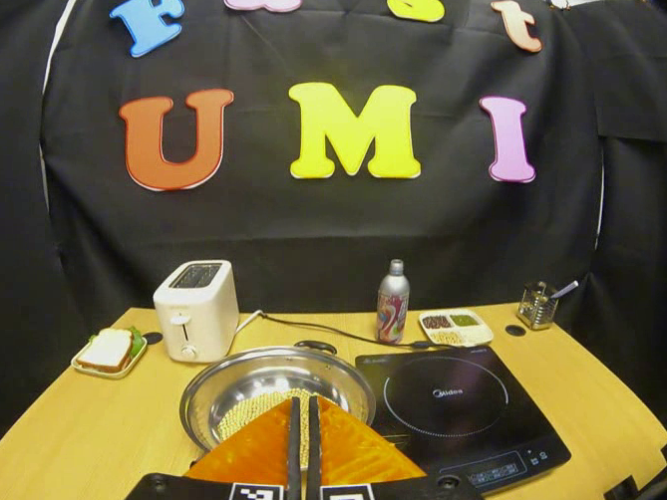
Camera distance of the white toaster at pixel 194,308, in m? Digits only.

0.494

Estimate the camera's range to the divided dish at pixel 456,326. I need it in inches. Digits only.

25.1

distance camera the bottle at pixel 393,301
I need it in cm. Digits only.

58.6

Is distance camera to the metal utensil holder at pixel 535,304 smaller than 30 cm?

No.

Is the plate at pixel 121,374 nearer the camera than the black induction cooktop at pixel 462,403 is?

No.

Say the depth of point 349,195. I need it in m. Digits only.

0.820

